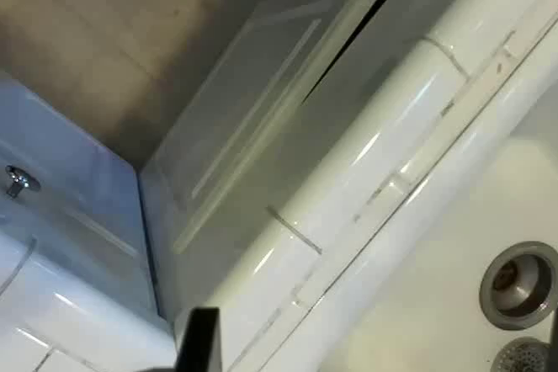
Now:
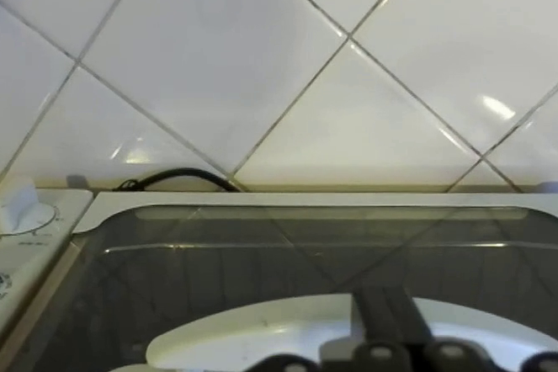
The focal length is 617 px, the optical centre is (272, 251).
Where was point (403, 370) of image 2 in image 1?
on the gripper
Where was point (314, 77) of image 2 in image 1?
out of view
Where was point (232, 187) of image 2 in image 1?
out of view
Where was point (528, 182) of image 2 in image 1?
out of view
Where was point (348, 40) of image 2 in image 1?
out of view
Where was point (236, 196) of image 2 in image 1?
out of view
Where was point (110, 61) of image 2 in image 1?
out of view
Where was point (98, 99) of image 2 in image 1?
out of view
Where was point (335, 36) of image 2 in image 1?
out of view
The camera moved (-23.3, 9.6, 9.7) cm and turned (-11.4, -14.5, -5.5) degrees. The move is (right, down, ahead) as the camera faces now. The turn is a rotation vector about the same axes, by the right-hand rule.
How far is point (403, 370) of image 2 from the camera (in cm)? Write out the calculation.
Match in image 1: it moves with the camera, so can't triangulate
Depth by eye ~ 12.2 cm
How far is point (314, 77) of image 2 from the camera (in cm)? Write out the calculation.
Match in image 1: out of view, so can't triangulate
Depth by eye ~ 35.8 cm
